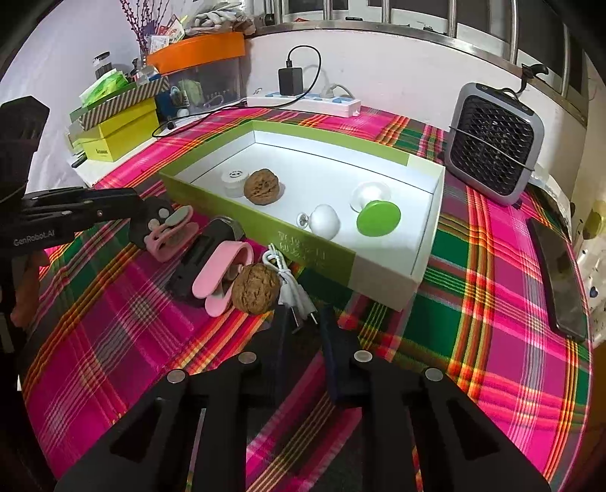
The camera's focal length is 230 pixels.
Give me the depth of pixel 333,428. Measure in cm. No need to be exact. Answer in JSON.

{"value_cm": 9}

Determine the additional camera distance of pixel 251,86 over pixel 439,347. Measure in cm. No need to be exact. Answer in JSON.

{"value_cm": 42}

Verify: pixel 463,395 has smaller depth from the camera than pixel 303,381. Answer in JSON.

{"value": true}

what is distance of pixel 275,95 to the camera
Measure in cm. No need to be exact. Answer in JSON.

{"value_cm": 42}

